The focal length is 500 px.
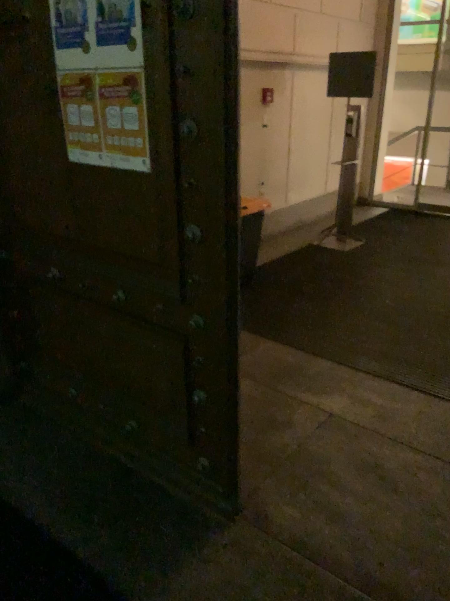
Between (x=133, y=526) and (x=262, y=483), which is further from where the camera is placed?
(x=262, y=483)

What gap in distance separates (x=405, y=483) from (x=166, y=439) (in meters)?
0.98

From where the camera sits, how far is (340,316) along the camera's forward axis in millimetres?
3547

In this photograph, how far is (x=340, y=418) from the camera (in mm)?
2443

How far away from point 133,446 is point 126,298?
0.66 meters

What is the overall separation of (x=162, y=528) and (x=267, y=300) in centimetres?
224

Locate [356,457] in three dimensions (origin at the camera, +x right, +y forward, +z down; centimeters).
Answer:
(57, 217, 71)

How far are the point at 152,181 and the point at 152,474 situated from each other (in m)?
1.15

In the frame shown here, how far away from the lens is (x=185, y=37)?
1.37 m

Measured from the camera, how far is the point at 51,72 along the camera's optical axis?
1773 millimetres

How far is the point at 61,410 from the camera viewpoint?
2.38 metres

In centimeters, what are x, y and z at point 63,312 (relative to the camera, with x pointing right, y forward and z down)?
(-72, 224, 8)

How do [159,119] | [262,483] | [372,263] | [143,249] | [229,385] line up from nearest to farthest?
[159,119] < [229,385] < [143,249] < [262,483] < [372,263]

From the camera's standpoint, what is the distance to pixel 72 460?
214cm

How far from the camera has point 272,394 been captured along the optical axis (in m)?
2.63

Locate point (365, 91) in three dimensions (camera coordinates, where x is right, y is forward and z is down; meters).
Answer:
(1.38, 4.89, -1.96)

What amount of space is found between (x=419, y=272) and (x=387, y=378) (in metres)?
1.94

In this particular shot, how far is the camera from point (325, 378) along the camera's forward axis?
2.79 metres

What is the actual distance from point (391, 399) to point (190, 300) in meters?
1.44

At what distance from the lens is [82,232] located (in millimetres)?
1944

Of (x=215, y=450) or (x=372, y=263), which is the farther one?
(x=372, y=263)

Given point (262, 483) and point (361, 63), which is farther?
point (361, 63)

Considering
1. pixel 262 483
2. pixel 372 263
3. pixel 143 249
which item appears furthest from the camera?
pixel 372 263
